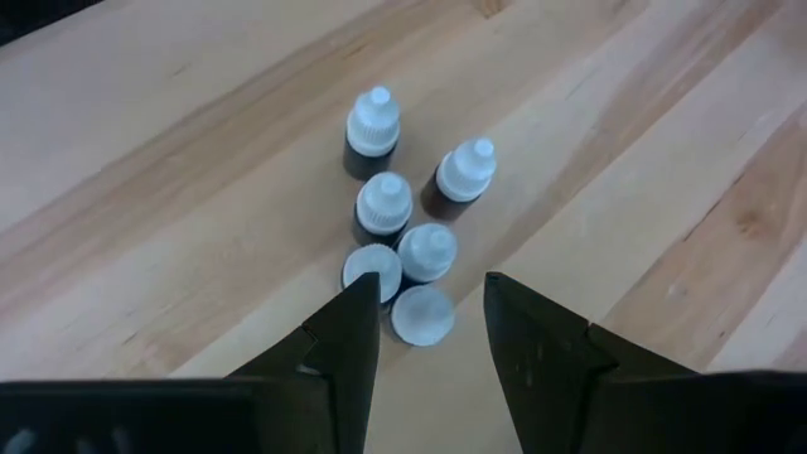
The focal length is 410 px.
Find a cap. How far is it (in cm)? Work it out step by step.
Pixel: (421, 317)
Edge pixels: (400, 337), (444, 293)
Size in the image = √((444 − 400)² + (337 − 293)²) = 62 px
Real size ≈ 1.8 cm
Distance = focal length × real size ÷ size in the image = 410 × 1.8 ÷ 62 = 11.9 cm
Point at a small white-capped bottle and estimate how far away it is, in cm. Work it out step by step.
Pixel: (426, 247)
Edge pixels: (401, 258), (457, 251)
Size in the image = √((457 − 401)² + (258 − 251)²) = 56 px
Real size ≈ 1.7 cm
Distance = focal length × real size ÷ size in the image = 410 × 1.7 ÷ 56 = 12.4 cm
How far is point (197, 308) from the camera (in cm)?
14.2
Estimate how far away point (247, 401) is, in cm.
3.4
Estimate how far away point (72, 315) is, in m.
0.136
